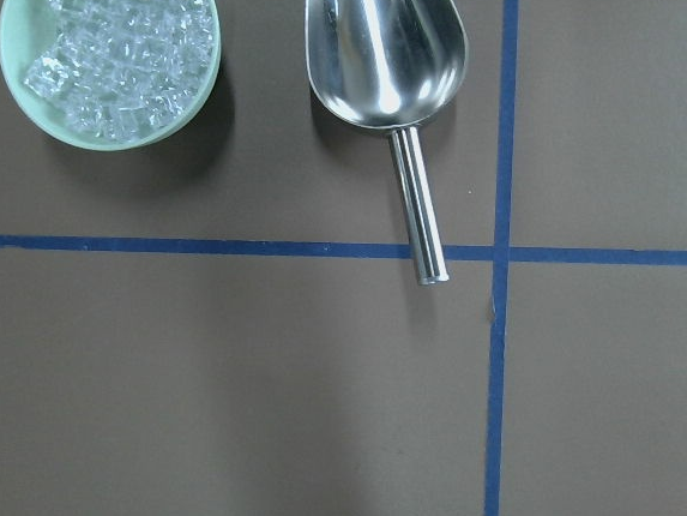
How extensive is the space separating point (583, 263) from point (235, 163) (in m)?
0.246

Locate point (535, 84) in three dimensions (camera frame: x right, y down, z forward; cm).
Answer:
(12.8, -11.6, 36.9)

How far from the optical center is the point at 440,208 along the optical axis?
1.233ft

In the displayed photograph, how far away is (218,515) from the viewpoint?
393mm

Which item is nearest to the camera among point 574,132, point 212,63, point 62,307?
point 212,63

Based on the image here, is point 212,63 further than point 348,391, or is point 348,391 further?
point 348,391

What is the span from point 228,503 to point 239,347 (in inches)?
4.35

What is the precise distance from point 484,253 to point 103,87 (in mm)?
271

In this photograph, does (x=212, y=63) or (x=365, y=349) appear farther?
(x=365, y=349)

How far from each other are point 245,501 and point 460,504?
0.150 m

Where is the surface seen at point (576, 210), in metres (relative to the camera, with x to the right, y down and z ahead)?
(0.156, -0.032, 0.371)

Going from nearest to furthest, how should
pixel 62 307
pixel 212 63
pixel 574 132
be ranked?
pixel 212 63 < pixel 574 132 < pixel 62 307

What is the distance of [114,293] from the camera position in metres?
0.390

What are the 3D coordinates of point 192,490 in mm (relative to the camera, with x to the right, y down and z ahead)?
(-106, 164, 393)

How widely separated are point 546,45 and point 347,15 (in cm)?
13.4

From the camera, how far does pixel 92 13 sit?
1.146ft

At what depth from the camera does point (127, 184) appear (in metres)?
0.387

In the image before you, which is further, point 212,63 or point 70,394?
point 70,394

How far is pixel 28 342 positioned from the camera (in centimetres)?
39.5

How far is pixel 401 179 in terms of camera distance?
13.07 inches

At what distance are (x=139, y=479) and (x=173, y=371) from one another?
0.267ft

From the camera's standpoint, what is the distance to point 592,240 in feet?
1.219

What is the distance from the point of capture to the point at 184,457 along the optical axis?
393mm
